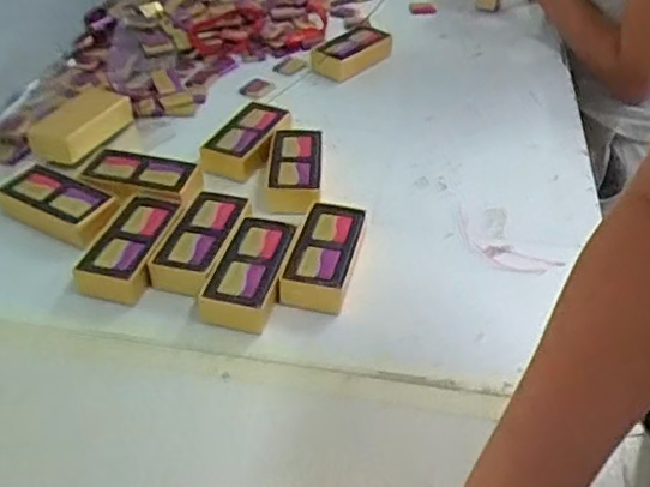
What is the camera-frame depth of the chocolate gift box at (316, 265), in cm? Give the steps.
Opposite edges: (338, 204), (306, 309)
Actual size across the line of sight ≈ 10.2 cm
Size in the image = √((338 - 306)² + (309 - 204)²) = 110 px
Focal length ≈ 670 px
Depth = focal length · actual size / size in the image = 670 · 10.2 / 110 = 62.1 cm
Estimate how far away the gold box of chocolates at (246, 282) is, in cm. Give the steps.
Opposite edges: (261, 218), (229, 328)
Actual size across the line of sight ≈ 10.3 cm
Size in the image = √((261 - 229)² + (328 - 218)²) = 115 px
Depth = focal length · actual size / size in the image = 670 · 10.3 / 115 = 60.0 cm
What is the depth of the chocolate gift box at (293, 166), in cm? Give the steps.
Opposite edges: (296, 129), (291, 214)
Actual size across the line of sight ≈ 9.0 cm
Size in the image = √((296 - 291)² + (214 - 129)²) = 85 px
Depth = focal length · actual size / size in the image = 670 · 9.0 / 85 = 70.9 cm
